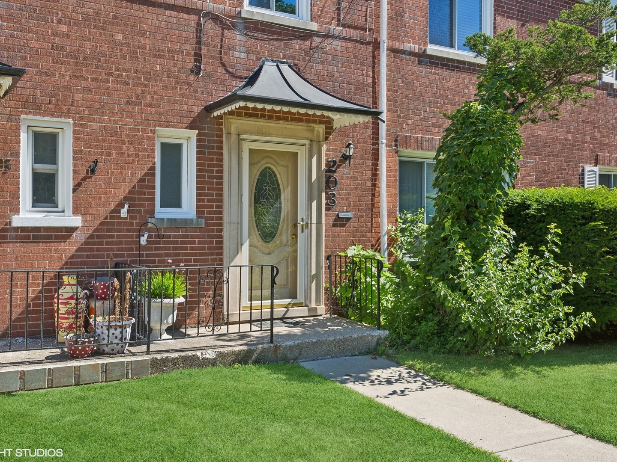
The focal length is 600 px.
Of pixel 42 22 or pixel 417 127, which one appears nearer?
pixel 42 22

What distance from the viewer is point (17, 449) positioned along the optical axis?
155 inches

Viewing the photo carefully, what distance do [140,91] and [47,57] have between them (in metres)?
1.03

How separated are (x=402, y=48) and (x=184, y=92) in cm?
356

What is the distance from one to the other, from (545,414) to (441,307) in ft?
7.97

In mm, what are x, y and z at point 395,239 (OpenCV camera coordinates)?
(1297, 125, 8936)

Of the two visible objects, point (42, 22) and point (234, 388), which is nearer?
point (234, 388)

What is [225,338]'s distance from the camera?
656 cm

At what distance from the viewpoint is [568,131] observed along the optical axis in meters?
10.8

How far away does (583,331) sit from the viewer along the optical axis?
25.1ft

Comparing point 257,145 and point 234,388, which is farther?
point 257,145

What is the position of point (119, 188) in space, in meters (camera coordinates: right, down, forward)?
(-2.17, -0.49, 6.96)

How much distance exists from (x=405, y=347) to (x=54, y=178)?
4.40 metres

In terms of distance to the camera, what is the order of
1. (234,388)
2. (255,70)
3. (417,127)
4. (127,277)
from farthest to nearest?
1. (417,127)
2. (255,70)
3. (127,277)
4. (234,388)

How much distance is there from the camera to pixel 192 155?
740 cm

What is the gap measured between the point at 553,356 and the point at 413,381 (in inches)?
76.9

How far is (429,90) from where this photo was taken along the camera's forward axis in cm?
933

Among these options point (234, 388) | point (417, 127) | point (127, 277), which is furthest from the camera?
point (417, 127)

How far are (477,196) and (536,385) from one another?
220 centimetres

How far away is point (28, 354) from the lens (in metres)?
5.70

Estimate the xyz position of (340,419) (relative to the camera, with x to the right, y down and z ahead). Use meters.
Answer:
(0.25, 1.45, 4.61)

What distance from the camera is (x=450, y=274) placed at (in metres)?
6.71

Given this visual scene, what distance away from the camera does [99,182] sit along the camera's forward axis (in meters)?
6.84
